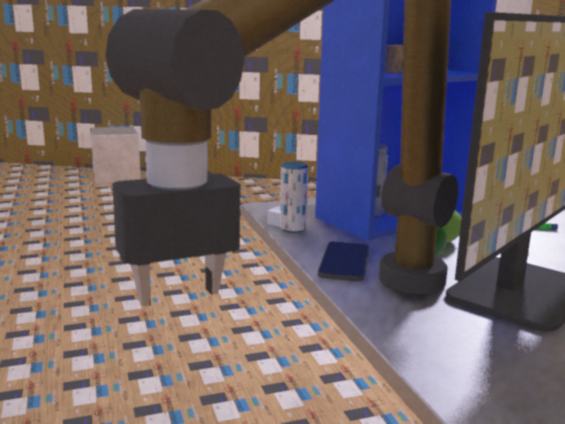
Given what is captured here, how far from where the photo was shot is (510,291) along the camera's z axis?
945mm

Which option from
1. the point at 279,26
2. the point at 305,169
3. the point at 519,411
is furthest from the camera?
the point at 305,169

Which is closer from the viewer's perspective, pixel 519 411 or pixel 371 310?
pixel 519 411

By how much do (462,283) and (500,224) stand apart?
182 mm

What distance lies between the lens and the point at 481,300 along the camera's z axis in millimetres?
910

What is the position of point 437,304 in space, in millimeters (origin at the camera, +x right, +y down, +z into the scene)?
(232, 138, 918)

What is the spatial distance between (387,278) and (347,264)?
96mm

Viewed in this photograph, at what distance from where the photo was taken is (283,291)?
2448 mm

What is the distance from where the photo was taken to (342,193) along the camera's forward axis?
122.0cm

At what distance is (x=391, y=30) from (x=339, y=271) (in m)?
0.576

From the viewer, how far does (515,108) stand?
2.507 ft

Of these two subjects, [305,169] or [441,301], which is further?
[305,169]

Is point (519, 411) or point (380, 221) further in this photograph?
point (380, 221)

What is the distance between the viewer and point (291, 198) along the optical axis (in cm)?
118.7

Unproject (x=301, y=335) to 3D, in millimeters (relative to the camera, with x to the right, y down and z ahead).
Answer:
(65, 424, 2109)

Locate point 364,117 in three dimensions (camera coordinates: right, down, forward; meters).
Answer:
(0.151, -0.174, 1.134)

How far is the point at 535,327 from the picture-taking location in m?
0.848

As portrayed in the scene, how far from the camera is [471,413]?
663 mm

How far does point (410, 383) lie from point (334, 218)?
572mm

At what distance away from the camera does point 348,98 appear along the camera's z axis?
1.161 metres

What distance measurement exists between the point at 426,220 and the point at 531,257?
0.312 meters

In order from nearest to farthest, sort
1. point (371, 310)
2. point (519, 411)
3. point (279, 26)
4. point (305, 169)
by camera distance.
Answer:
point (279, 26) < point (519, 411) < point (371, 310) < point (305, 169)

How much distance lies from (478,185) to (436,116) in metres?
0.184
